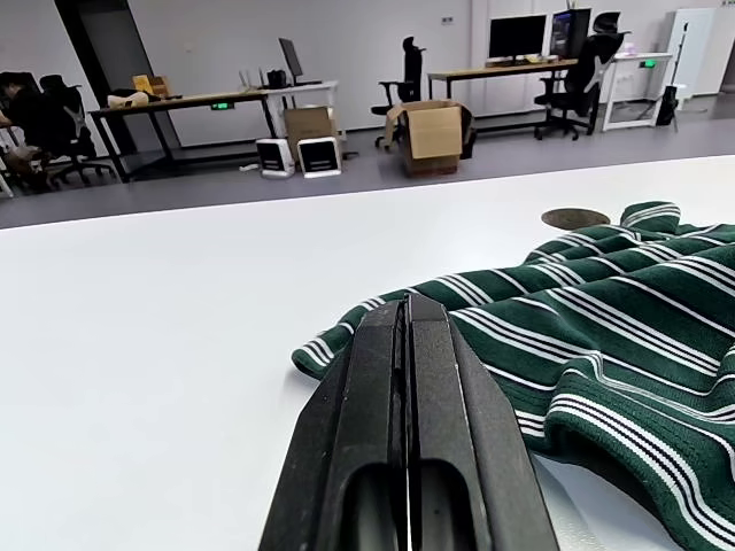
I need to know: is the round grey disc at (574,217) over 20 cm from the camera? Yes
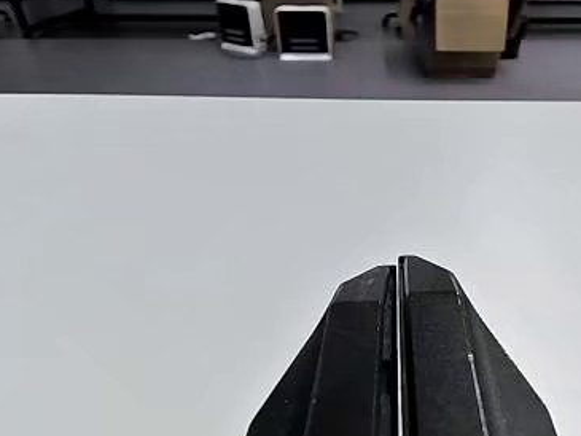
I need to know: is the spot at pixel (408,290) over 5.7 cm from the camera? Yes
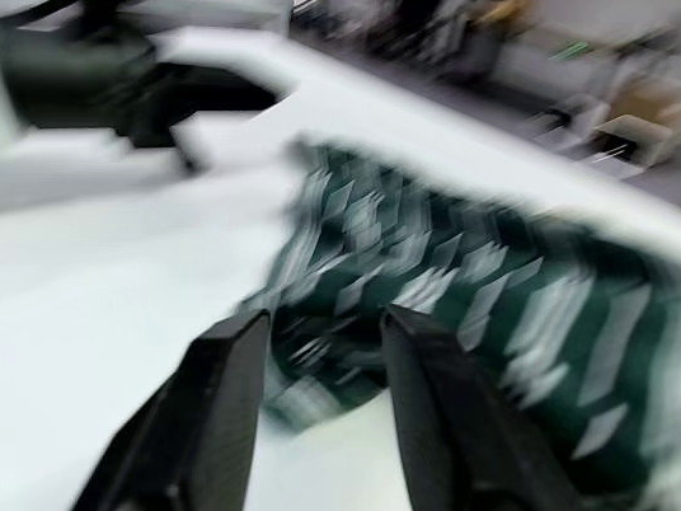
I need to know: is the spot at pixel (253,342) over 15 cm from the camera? No
